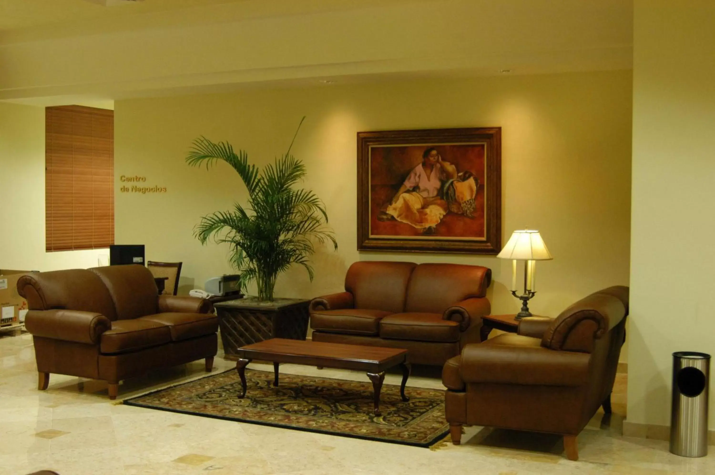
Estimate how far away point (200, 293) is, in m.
8.805
